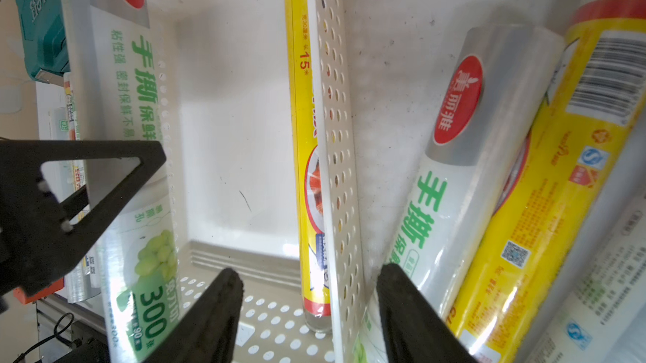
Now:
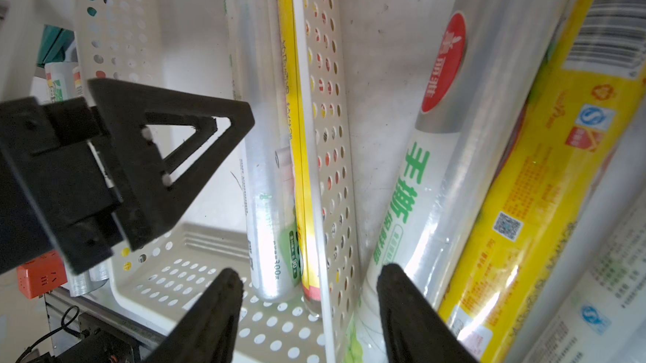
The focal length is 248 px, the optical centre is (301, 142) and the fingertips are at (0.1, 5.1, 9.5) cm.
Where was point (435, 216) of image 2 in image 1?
[444, 241]
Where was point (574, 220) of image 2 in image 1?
[570, 247]
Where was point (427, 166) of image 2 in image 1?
[445, 195]
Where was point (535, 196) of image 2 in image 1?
[541, 227]
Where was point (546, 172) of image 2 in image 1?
[551, 205]
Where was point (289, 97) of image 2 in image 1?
[299, 117]
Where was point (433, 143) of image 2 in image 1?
[450, 174]
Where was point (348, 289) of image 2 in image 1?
[355, 307]
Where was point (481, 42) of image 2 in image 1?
[489, 83]
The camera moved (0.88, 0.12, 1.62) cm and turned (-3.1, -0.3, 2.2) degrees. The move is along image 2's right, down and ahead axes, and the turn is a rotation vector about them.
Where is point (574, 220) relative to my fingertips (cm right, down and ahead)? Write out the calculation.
Match in image 1: (570, 247)
Lens distortion: small
Corrected for the turn = (570, 247) rotated by (3.1, 0.3, -2.2) degrees = (571, 222)
Parallax in x = 571 - 574 = -3 px, too small to triangulate
Depth by eye ≈ 12.3 cm
Right of the camera ≈ 13.6 cm
Down from the camera ≈ 3.6 cm
From the fingertips = (right, down, depth) - fingertips = (13.6, 3.6, 12.3) - (0.1, 5.1, 9.5) = (13.5, -1.5, 2.8) cm
Between the fingers? no
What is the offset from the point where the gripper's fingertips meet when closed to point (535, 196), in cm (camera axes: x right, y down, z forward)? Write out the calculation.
Match in image 1: (541, 227)
Lens distortion: small
Corrected for the turn = (541, 227) rotated by (3.1, 0.3, -2.2) degrees = (542, 204)
Parallax in y = 204 - 196 = 8 px, too small to triangulate
Depth by eye ≈ 12.8 cm
Right of the camera ≈ 12.1 cm
Down from the camera ≈ 2.6 cm
From the fingertips = (right, down, depth) - fingertips = (12.1, 2.6, 12.8) - (0.1, 5.1, 9.5) = (12.0, -2.5, 3.3) cm
Between the fingers? no
